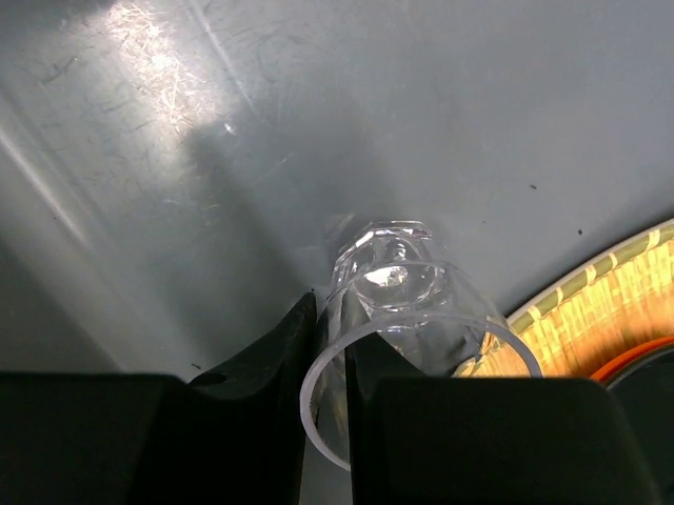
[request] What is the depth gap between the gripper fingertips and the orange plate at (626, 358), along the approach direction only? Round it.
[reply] 0.01 m
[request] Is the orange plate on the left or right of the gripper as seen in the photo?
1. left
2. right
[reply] 2
